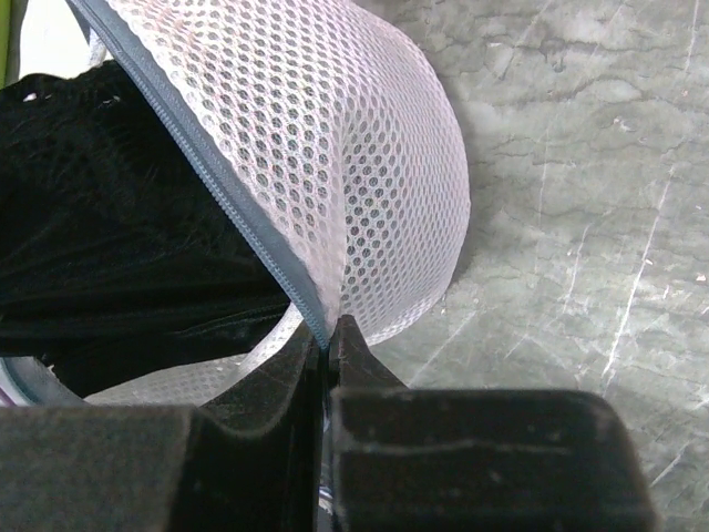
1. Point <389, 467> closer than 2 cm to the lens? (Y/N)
N
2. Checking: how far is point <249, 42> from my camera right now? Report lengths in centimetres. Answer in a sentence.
Seen from the camera, point <249, 42> lies at a depth of 12.1 cm.
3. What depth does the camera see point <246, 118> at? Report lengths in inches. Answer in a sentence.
Looking through the camera, point <246, 118> is about 4.3 in away.
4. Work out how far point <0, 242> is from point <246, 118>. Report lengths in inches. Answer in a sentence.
The actual distance between point <0, 242> and point <246, 118> is close to 2.6 in.
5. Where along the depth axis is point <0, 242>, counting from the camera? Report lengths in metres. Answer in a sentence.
The distance from the camera to point <0, 242> is 0.114 m.
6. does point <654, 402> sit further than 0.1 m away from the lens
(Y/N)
Y
